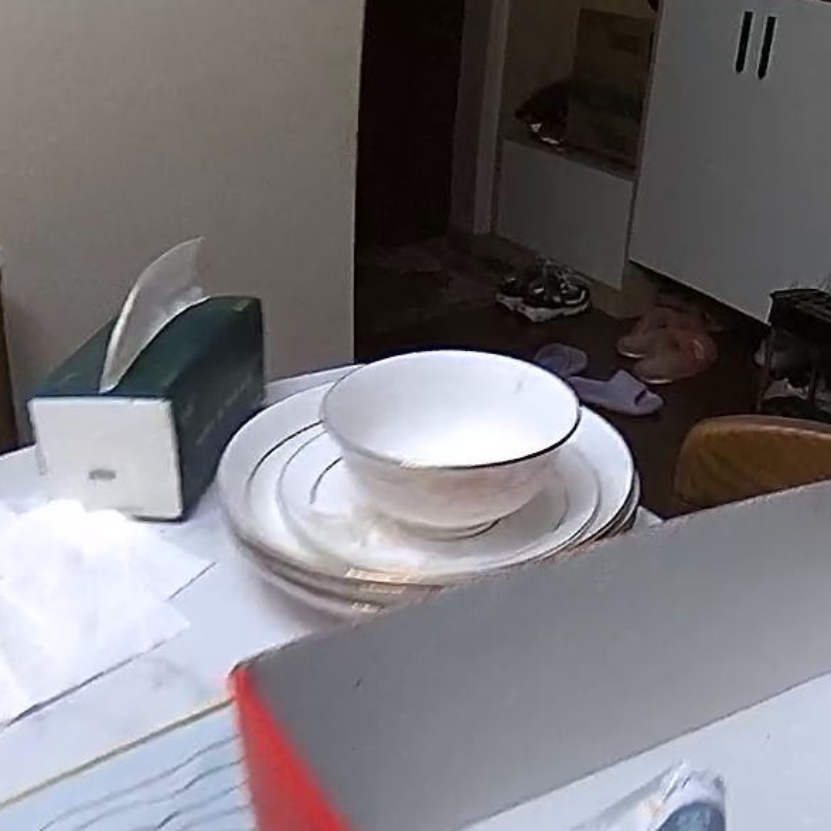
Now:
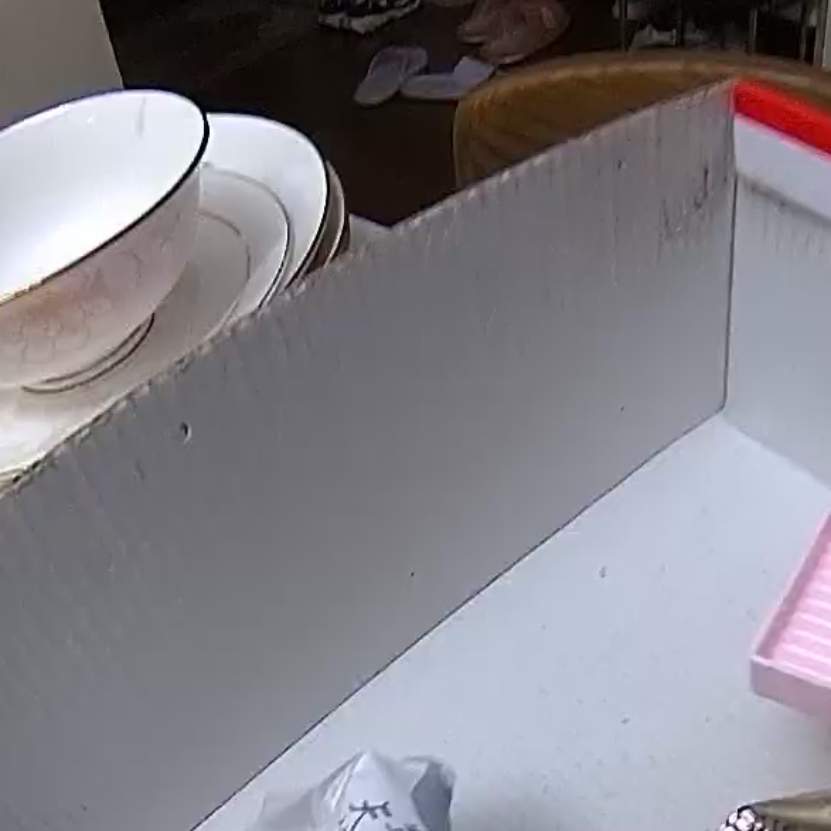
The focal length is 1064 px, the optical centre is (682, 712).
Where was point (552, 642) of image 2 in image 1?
[734, 766]
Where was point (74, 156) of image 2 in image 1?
[469, 389]
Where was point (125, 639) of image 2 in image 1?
[534, 671]
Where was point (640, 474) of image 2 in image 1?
[794, 691]
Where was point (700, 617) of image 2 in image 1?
[821, 773]
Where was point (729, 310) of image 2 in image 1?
out of view
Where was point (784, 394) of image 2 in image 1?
out of view
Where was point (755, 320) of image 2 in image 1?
out of view
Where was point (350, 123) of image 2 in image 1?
hidden
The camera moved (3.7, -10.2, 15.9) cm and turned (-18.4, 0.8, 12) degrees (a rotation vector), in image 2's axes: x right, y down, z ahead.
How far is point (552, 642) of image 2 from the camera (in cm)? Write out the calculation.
Match in image 1: (734, 766)
Lens distortion: small
With the camera's turn undone = (734, 766) rotated by (18.4, -0.8, -12) degrees = (694, 409)
Parallax in y = 409 - 642 = -233 px
Pixels from centre = 409 - 712 = -303 px
Depth = (focal length × move down - pixels from centre × move ahead) / parallax = (1064 × (-10.2) - (-303) × 15.9) / (-233) = (-10852.8 - (-4817.7)) / (-233) = -6035.1 / (-233) = 25.9 cm
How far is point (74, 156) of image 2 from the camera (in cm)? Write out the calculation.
Match in image 1: (469, 389)
Lens distortion: too large to triangulate
Estimated depth ≈ 25.9 cm
